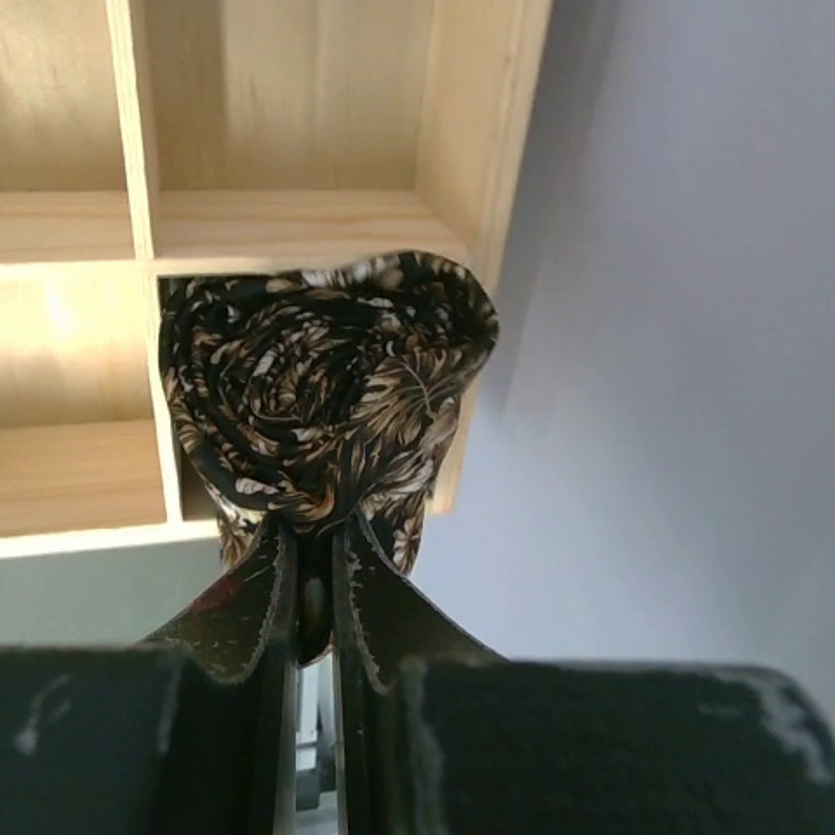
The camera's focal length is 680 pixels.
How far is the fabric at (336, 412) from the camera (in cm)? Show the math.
Physical span ≈ 5.8 cm
Edge pixels: (171, 412), (458, 412)
Span in pixels = 458 − 171 = 287 px
Distance = focal length × physical span ÷ span in pixels = 680 × 5.8 ÷ 287 = 13.7 cm
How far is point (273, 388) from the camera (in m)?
0.136
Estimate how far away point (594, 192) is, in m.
0.166
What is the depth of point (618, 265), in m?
0.160
